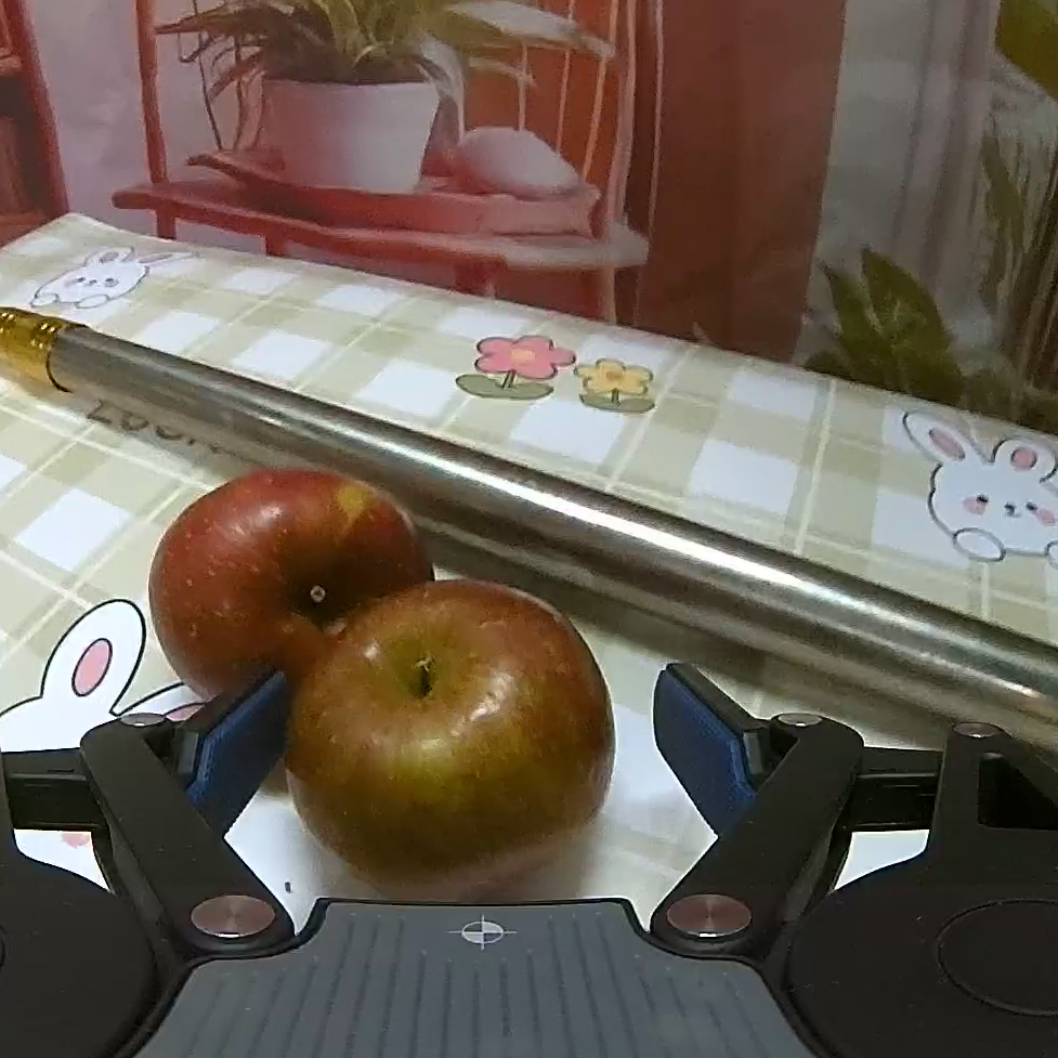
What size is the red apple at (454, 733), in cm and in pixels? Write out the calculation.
True span ≈ 6.0 cm
Opposite edges: (298, 809), (595, 666)
Apparent span = √((595 - 298)² + (809 - 666)²) = 330 px
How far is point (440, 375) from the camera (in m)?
0.323
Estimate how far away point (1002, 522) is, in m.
0.247
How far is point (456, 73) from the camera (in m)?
0.485
